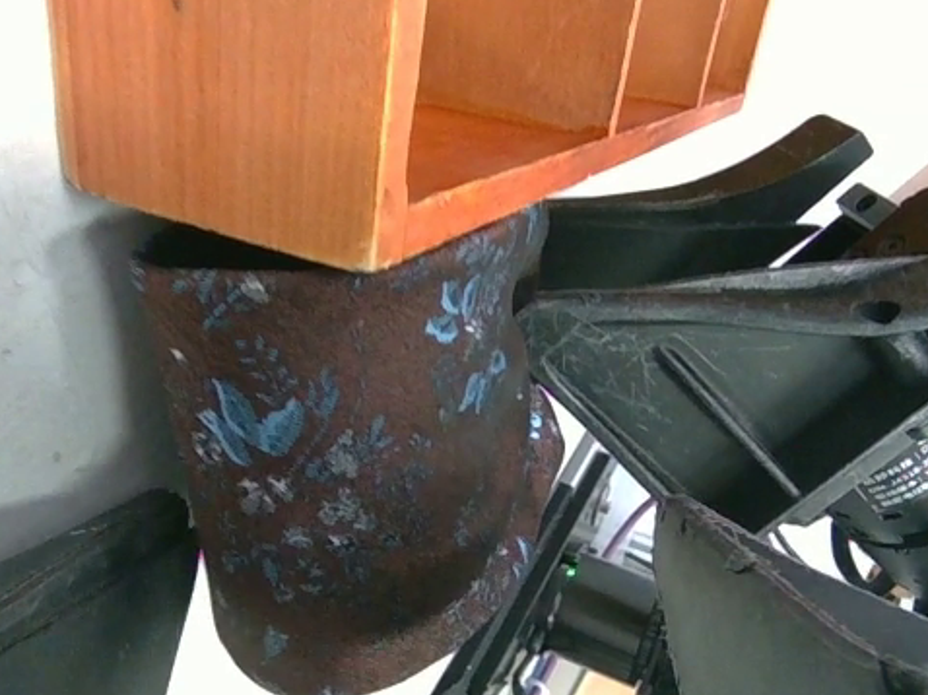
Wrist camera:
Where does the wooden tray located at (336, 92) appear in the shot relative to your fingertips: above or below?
Above.

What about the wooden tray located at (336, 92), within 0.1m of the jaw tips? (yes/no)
Yes.

